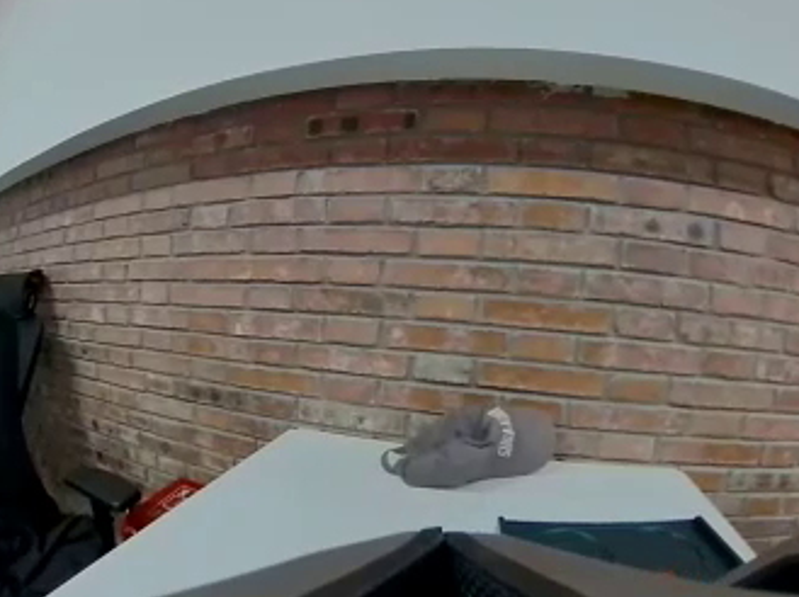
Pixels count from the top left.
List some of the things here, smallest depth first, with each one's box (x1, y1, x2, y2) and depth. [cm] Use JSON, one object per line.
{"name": "gray baseball cap", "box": [381, 405, 554, 488], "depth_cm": 54.3}
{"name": "red object", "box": [119, 478, 204, 541], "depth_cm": 71.9}

